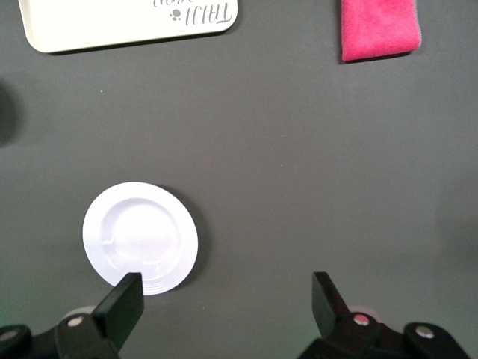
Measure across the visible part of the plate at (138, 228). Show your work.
Actual size ≈ 21.9 cm
Edges: (83, 221), (196, 252)
Apparent size = √((196 - 83)² + (252 - 221)²) = 117 px
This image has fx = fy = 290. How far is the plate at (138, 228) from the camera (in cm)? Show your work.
Distance = focal length × actual size / apparent size = 290 × 21.9 / 117 = 54.3 cm
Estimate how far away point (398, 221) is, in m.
0.528
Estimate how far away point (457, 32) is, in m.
0.471
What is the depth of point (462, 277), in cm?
53.6
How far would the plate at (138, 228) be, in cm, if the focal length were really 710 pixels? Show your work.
Distance = focal length × actual size / apparent size = 710 × 21.9 / 117 = 132.9 cm
